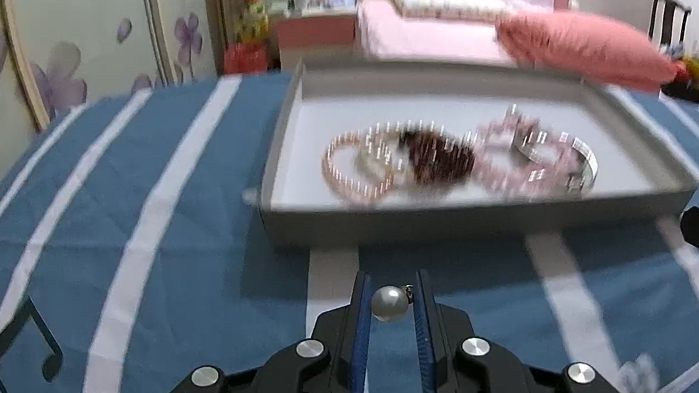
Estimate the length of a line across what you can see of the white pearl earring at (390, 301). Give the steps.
Physical span ~ 1.2 cm
Edge pixels: (390, 285), (390, 320)
Span in the image = 320 - 285 = 35 px
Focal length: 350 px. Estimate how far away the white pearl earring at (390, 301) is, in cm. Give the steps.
Distance = focal length * physical span / span in the image = 350 * 1.2 / 35 = 12.0 cm
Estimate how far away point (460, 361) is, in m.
0.072
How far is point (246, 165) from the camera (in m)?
0.242
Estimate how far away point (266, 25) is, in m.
1.730
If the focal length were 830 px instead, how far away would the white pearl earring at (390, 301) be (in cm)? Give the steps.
Distance = focal length * physical span / span in the image = 830 * 1.2 / 35 = 28.5 cm
